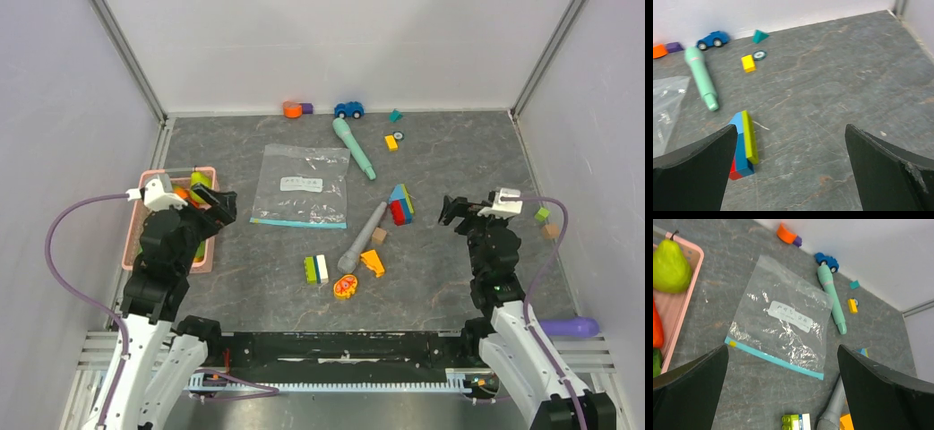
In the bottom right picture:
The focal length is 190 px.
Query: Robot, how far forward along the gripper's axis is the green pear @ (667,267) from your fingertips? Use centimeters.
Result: 18.9 cm.
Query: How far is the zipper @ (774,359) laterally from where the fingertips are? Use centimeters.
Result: Left: 2.3 cm.
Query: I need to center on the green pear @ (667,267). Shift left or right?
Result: Left.
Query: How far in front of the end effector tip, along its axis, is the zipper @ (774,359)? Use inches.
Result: 5.5 in.
